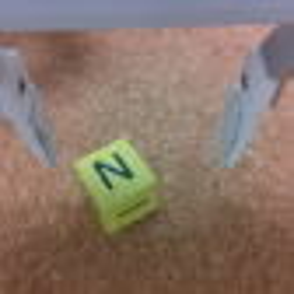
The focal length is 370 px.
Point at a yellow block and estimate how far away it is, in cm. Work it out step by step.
Position in the image: (120, 187)
Endpoints: (93, 197), (149, 169)
Span in the image = sqrt((149 - 93)**2 + (197 - 169)**2) = 63 px
Real span ~ 3.4 cm
Depth = focal length * real span / span in the image = 370 * 3.4 / 63 = 20.0 cm
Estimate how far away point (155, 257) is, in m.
0.21
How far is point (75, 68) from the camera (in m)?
0.30
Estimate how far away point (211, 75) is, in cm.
29.2
